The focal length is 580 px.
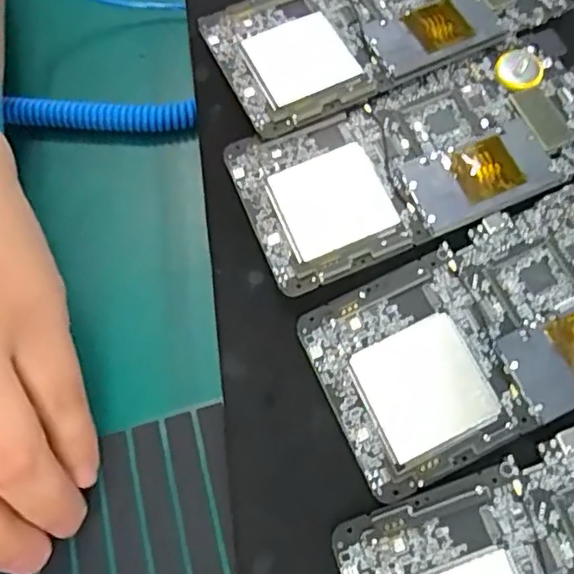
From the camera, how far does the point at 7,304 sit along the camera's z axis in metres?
0.176

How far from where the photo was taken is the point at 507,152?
0.222 metres

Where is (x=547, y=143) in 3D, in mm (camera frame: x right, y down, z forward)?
(105, -58, 221)

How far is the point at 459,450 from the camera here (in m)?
0.195

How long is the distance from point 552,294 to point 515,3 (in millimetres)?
134

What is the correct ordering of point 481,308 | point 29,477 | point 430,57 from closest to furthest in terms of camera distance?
point 29,477 < point 481,308 < point 430,57

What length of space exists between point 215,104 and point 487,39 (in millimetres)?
121

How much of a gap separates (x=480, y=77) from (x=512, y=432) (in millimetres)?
147

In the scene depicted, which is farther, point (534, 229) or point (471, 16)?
point (471, 16)

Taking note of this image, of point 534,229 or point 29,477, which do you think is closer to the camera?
point 29,477

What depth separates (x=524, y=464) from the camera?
190 millimetres

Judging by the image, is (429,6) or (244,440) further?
(429,6)

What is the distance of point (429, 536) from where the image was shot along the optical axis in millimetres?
189

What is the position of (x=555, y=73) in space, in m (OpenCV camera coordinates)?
(0.114, -0.091, 0.234)

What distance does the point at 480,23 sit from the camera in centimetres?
24.1

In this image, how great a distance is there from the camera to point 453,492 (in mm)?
192

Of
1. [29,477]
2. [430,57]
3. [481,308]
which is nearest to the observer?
[29,477]

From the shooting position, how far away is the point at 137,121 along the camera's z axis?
265mm

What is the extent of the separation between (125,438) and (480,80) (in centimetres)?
20.3

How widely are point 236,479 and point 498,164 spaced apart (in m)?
0.156

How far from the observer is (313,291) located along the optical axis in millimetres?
218

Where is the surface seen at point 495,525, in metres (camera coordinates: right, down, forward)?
(0.068, 0.078, 0.186)

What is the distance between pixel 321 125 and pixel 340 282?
6.9 cm
